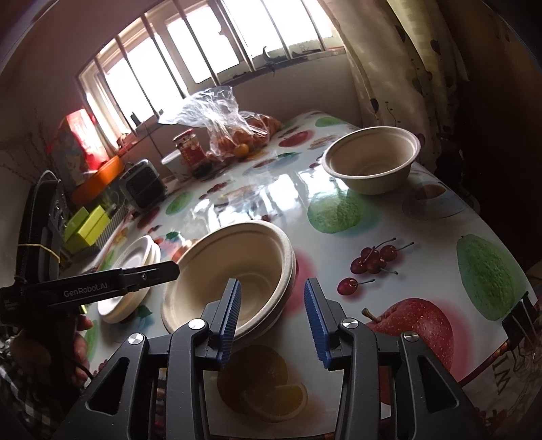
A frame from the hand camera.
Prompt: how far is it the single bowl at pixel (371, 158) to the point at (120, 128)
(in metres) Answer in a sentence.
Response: It comes to 1.069 m.

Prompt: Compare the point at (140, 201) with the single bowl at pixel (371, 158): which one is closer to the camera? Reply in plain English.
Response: The single bowl at pixel (371, 158), by the look of it.

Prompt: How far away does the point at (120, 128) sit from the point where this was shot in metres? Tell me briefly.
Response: 0.730 m.

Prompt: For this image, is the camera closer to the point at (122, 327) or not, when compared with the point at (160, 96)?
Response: Yes

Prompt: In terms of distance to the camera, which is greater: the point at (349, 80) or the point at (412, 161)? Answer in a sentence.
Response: That's the point at (349, 80).

